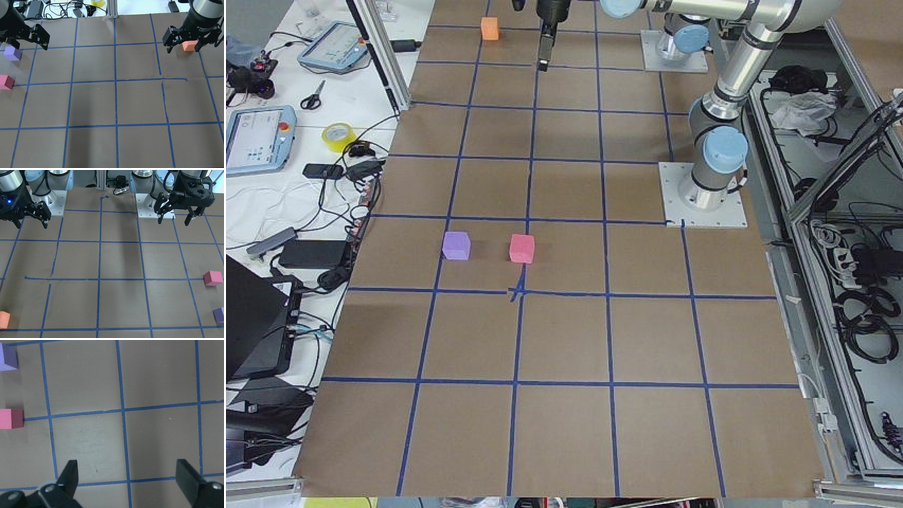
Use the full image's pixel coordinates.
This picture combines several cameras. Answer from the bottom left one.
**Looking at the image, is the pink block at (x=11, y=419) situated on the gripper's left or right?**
Left

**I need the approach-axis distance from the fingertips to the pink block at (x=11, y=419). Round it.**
0.31 m

